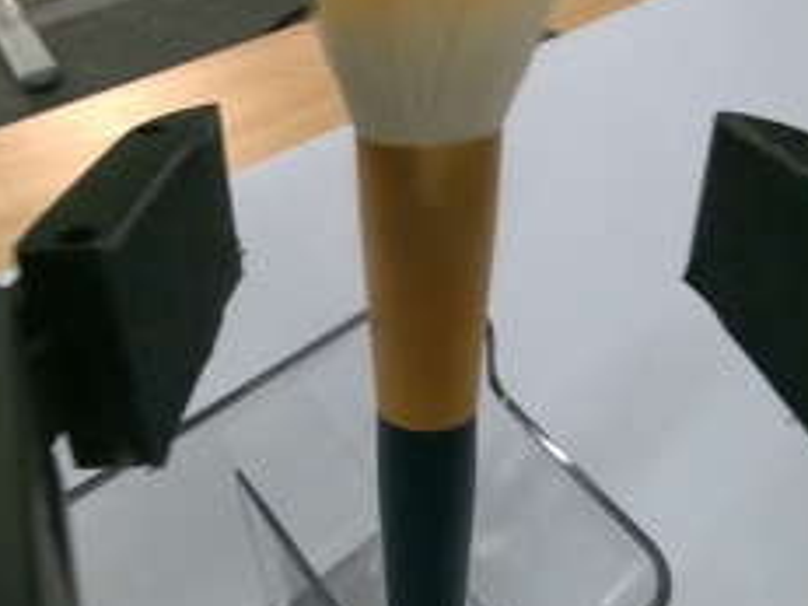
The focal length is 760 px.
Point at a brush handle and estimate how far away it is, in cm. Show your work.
Position in the image: (424, 457)
Endpoints: (383, 535), (470, 535)
Apparent span = 470 - 383 = 87 px
Actual span ~ 1.5 cm
Distance = focal length * actual span / apparent span = 760 * 1.5 / 87 = 13.1 cm
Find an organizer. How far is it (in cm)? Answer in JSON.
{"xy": [225, 541], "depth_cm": 18.3}
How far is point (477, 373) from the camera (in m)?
0.121
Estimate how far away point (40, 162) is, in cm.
31.5
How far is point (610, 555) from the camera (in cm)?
12.6
